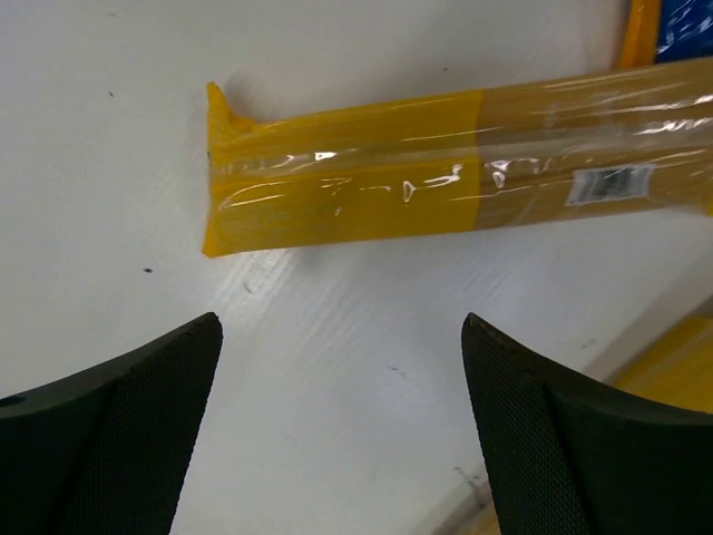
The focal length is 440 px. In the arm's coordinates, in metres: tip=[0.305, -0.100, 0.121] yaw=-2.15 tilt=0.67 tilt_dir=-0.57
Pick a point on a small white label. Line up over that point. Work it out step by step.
Small white label: pixel (619, 183)
Going straight down, the gripper lands at: (348, 261)
Error right in the image: about 0.134 m
Error up in the image: about 0.046 m
Image right, in the arm's axes = (cos(yaw), sin(yaw)) = (cos(-2.15), sin(-2.15)) = (-0.547, -0.837)
Image up, in the arm's axes = (-sin(yaw), cos(yaw)) = (0.837, -0.547)
Move = error right * image right + error up * image up = 0.134 * (-0.547, -0.837) + 0.046 * (0.837, -0.547) = (-0.035, -0.137) m
Target = tip + move = (0.305, -0.100) + (-0.035, -0.137) = (0.270, -0.237) m
Distance to move = sqrt((-0.035)^2 + (-0.137)^2) = 0.141 m
Already lined up (within 0.02 m)? 0.141 >= 0.02, so no
